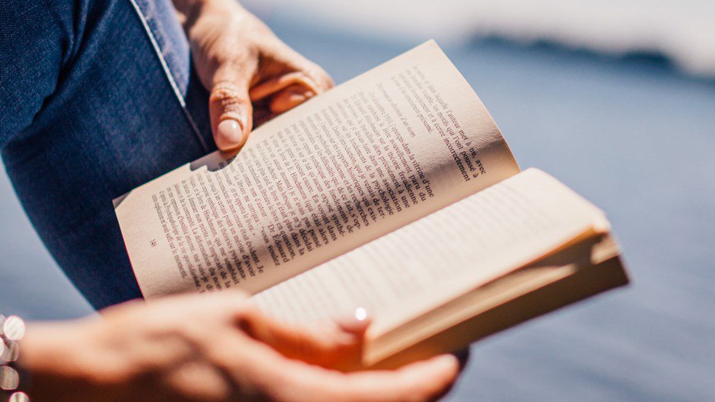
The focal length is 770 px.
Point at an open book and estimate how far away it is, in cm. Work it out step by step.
Position in the image: (376, 216)
Opposite edges: (115, 201), (606, 227)
Apparent size = √((606 - 115)² + (227 - 201)²) = 492 px
Real size ≈ 22.4 cm
Distance = focal length × real size / apparent size = 770 × 22.4 / 492 = 35.1 cm
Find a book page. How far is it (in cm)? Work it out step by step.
Position in the image: (317, 181)
Opposite edges: (133, 259), (484, 108)
Apparent size = √((484 - 133)² + (259 - 108)²) = 382 px
Real size ≈ 17.9 cm
Distance = focal length × real size / apparent size = 770 × 17.9 / 382 = 36.1 cm
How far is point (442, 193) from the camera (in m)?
0.350
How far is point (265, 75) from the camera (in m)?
0.455
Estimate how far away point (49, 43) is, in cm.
36.3
